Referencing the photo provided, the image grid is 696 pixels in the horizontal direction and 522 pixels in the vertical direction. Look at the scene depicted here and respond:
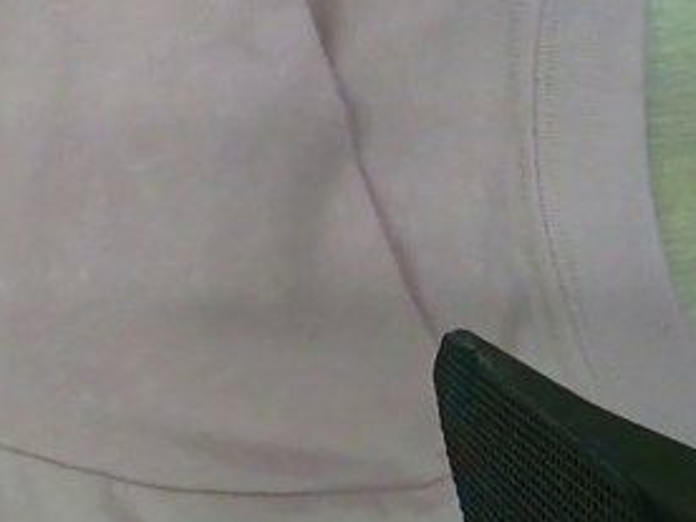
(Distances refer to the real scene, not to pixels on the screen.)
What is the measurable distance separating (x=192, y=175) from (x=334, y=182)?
3.4 cm

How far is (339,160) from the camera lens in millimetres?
233

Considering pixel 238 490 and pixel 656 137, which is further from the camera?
pixel 238 490

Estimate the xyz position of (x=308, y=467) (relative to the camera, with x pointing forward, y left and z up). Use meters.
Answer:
(0.247, 0.010, -0.051)

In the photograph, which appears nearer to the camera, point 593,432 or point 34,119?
point 593,432

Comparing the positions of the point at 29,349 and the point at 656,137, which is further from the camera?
the point at 29,349

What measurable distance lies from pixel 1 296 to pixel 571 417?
0.573ft

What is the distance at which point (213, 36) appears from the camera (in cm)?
23.0

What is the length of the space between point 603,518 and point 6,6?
19.4cm

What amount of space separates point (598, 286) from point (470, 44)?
61mm

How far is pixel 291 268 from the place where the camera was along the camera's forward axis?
0.24m

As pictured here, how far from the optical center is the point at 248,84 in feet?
0.76

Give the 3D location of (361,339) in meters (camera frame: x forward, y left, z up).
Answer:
(0.240, -0.003, -0.018)

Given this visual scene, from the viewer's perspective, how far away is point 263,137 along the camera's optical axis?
0.23 metres

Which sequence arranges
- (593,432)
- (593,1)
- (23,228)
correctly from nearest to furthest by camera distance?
1. (593,432)
2. (593,1)
3. (23,228)

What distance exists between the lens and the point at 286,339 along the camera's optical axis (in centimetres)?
24.2

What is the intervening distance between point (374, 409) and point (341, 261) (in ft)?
0.12

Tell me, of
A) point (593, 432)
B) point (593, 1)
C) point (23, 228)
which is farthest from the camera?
point (23, 228)

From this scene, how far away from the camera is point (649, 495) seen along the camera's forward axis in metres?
0.09

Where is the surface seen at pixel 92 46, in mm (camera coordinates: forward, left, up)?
(233, 62, 52)

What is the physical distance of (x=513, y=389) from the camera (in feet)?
0.40

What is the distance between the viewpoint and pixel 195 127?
23.5 centimetres

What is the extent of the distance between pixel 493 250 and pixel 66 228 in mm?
103
